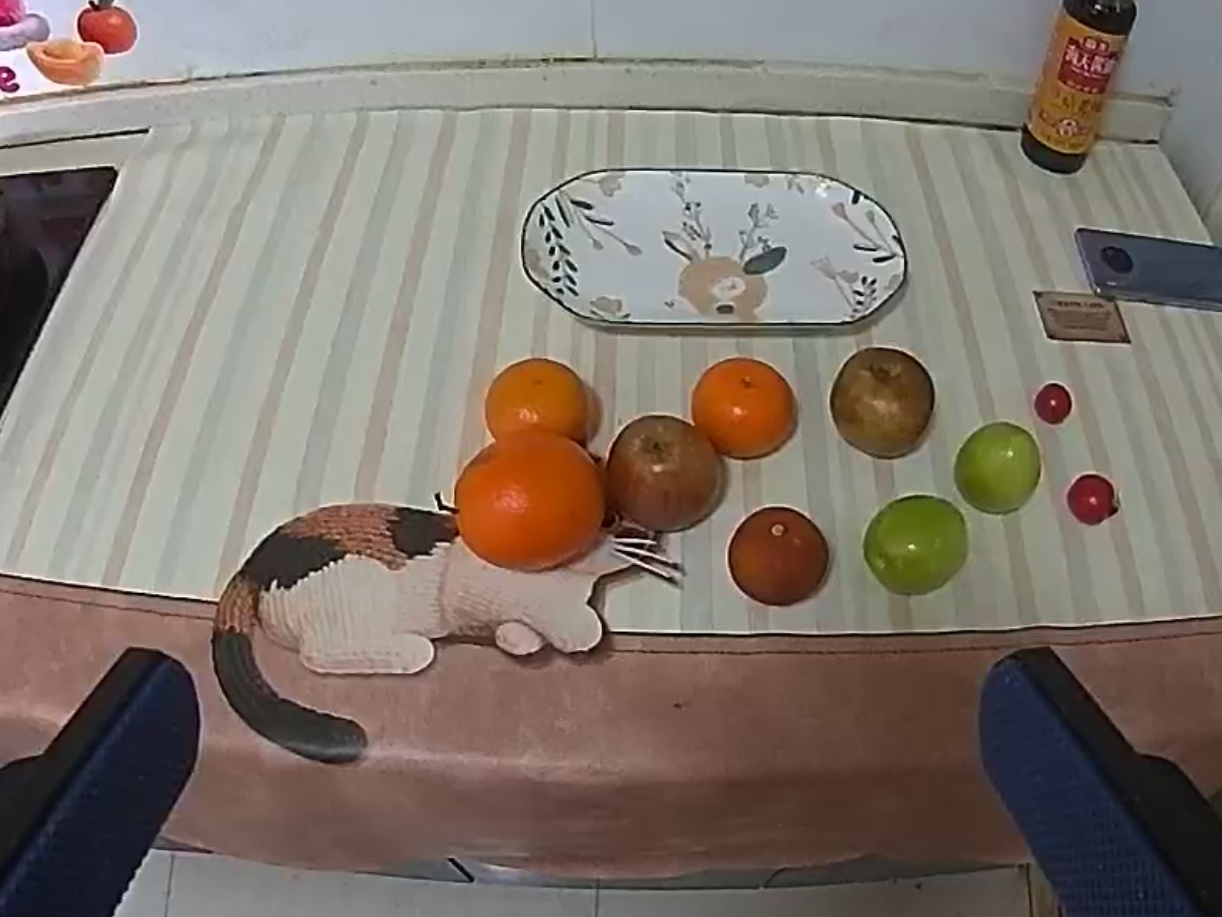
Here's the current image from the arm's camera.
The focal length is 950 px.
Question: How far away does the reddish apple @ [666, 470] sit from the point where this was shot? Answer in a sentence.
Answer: The reddish apple @ [666, 470] lies at roughly 525 millimeters from the camera.

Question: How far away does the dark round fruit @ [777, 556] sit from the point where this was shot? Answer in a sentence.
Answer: The dark round fruit @ [777, 556] lies at roughly 497 millimeters from the camera.

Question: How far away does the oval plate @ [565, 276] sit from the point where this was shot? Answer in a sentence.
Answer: The oval plate @ [565, 276] lies at roughly 671 millimeters from the camera.

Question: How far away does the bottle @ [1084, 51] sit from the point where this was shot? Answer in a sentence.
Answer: The bottle @ [1084, 51] lies at roughly 660 millimeters from the camera.

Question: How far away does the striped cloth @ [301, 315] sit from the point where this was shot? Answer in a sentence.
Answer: The striped cloth @ [301, 315] lies at roughly 669 millimeters from the camera.

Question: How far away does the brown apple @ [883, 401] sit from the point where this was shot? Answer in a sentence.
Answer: The brown apple @ [883, 401] lies at roughly 550 millimeters from the camera.

